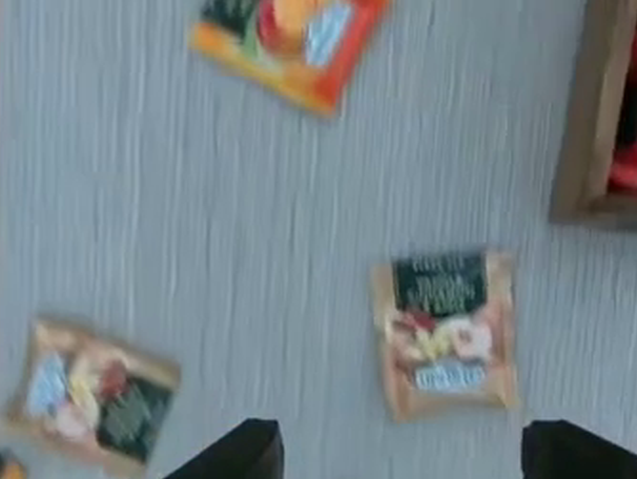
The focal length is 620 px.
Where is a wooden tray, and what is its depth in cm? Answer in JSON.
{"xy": [611, 123], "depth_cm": 24.1}
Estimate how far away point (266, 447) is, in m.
0.088
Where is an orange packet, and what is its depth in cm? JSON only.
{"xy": [296, 33], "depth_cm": 29.3}
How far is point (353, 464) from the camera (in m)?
0.313
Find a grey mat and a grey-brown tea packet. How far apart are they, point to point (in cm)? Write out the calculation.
Grey mat: pixel (170, 210), depth ~ 30.6 cm
Grey-brown tea packet: pixel (449, 334), depth ~ 30.3 cm
Offset across the image ~ 15.0 cm
Depth offset = 30.6 - 30.3 = 0.3 cm
Distance = sqrt(offset across the image**2 + depth offset**2) = sqrt(15.0**2 + 0.3**2) = 15.0 cm
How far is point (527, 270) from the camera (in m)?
0.299
